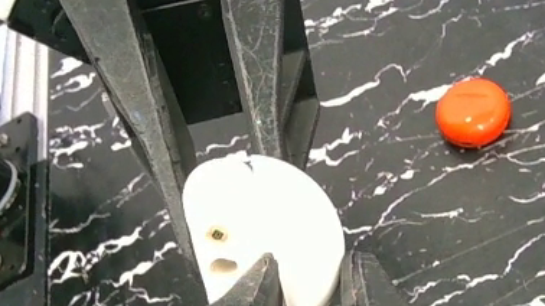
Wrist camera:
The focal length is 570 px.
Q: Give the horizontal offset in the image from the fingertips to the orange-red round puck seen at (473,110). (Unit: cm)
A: right by 9.6 cm
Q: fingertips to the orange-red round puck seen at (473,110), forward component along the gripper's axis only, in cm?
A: 19.7 cm
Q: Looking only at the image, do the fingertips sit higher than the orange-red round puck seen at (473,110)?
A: no
